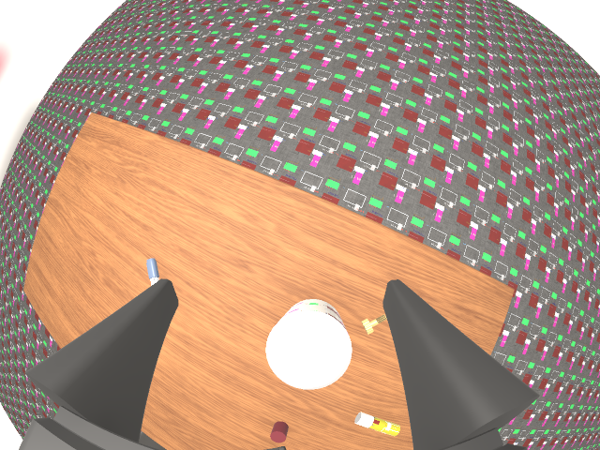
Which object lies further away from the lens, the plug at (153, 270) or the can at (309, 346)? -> The plug.
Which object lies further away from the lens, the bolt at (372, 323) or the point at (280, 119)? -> The point at (280, 119).
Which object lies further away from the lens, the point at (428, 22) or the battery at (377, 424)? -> The point at (428, 22).
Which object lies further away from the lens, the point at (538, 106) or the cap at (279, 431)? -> The point at (538, 106).
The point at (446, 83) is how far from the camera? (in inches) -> Approximately 53.9in.
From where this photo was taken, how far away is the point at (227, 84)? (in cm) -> Approximately 149.1cm.
